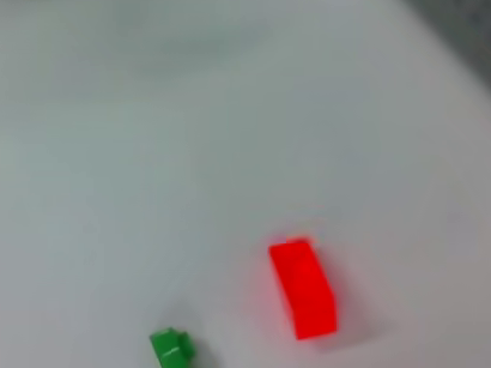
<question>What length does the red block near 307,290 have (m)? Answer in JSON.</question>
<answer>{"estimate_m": 0.04}</answer>
